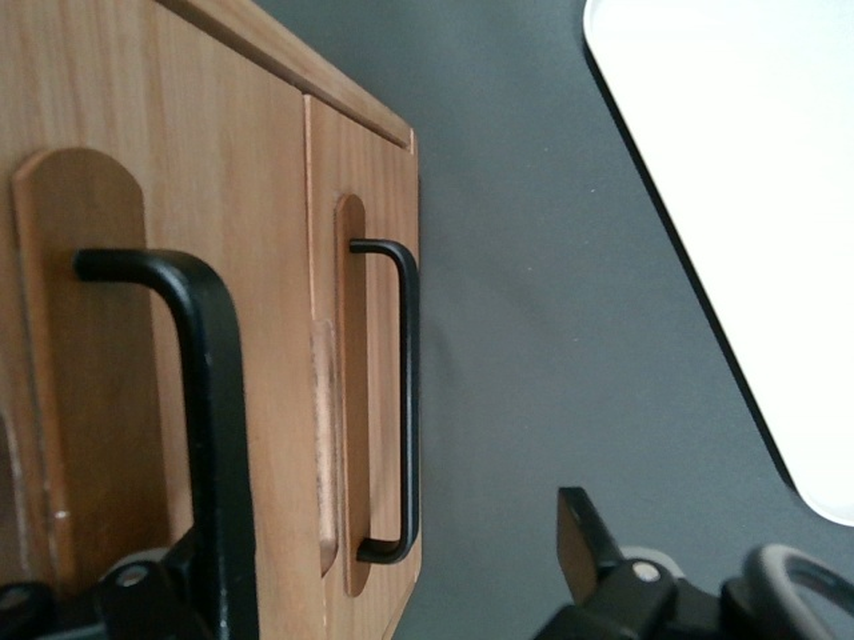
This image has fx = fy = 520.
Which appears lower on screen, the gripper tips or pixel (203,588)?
Pixel (203,588).

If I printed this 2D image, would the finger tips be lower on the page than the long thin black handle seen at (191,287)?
Yes.

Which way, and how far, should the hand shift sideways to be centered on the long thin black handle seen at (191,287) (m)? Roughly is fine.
Left: 0.04 metres.

